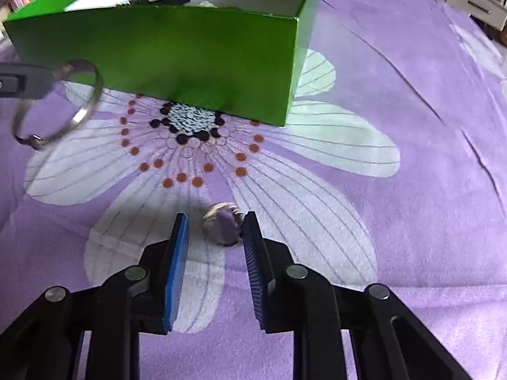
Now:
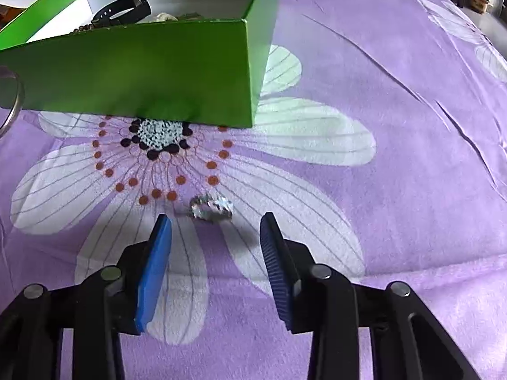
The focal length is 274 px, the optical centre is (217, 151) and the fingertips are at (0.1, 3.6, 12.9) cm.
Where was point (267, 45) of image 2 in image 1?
[305, 48]
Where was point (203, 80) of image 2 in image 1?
[241, 73]
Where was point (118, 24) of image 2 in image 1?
[160, 5]
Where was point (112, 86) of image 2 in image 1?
[146, 67]
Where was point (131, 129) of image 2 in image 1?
[162, 111]
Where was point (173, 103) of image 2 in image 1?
[207, 92]
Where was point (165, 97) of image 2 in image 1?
[200, 84]
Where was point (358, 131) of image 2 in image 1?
[385, 145]
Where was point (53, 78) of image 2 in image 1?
[88, 49]
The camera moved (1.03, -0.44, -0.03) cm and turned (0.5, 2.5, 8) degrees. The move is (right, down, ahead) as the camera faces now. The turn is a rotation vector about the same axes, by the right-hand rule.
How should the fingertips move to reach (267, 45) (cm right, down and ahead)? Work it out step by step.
Match in image 1: (305, 48)
Lens distortion: too large to triangulate
Depth ≈ 19.7 cm
Right of the camera ≈ 3.9 cm
Down from the camera ≈ -8.2 cm
Offset = (right, down, depth) - fingertips = (3.9, -8.2, 19.7) - (0.1, 3.6, 12.9) = (3.8, -11.8, 6.8) cm
Between the fingers? no
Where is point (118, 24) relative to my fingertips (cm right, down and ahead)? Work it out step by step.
Match in image 1: (160, 5)
Lens distortion: large, but it mostly cancels out here
Without the rotation = (160, 5) rotated by (-0.5, -2.5, -8) degrees = (128, 17)
Shift in x = 128 - 118 = 10 px
Pixels from centre = 128 - 217 = -89 px
Depth = (focal length · move right - pixels from centre · move ahead) / shift = (274 · 1.03 - (-89) · (-0.03)) / 10 = (282.22 - 2.67) / 10 = 279.55 / 10 = 28.0 cm
Right of the camera ≈ -11.5 cm
Down from the camera ≈ -14.9 cm
Offset = (right, down, depth) - fingertips = (-11.5, -14.9, 28.0) - (0.1, 3.6, 12.9) = (-11.6, -18.5, 15.1) cm
Between the fingers? no
